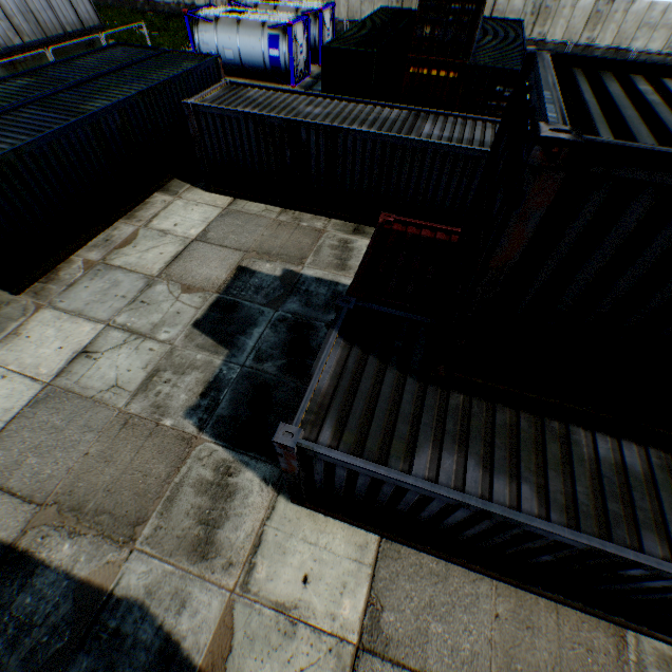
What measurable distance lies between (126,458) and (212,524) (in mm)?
2297

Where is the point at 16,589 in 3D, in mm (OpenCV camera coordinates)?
(-5120, 4050, 5375)

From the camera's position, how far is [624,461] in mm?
4053

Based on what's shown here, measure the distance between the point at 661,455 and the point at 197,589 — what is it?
6.89 metres

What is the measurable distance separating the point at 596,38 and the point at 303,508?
40.3 m

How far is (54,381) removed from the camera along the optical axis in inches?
305

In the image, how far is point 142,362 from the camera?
813 cm

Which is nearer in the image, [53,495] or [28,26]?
[53,495]

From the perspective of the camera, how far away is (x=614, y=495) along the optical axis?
381cm

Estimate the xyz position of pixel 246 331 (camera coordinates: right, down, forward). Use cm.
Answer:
(-235, -12, 886)

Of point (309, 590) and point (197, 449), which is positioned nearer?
point (309, 590)

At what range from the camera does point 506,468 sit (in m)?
3.95

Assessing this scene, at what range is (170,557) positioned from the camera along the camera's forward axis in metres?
5.71

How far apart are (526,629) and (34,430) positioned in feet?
32.1

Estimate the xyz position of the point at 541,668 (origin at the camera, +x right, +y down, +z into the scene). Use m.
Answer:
(3.04, 4.92, 5.00)

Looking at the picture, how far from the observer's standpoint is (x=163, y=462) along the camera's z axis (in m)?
6.69

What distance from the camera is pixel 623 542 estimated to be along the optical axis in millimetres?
3514

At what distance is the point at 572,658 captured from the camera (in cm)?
508

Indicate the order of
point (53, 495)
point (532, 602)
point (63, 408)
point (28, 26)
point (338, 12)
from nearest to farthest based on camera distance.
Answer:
point (532, 602), point (53, 495), point (63, 408), point (28, 26), point (338, 12)

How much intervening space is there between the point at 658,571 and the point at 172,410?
7.91m

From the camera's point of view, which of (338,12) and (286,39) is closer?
(286,39)

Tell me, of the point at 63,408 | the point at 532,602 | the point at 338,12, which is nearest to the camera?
the point at 532,602

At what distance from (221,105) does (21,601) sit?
1311 cm
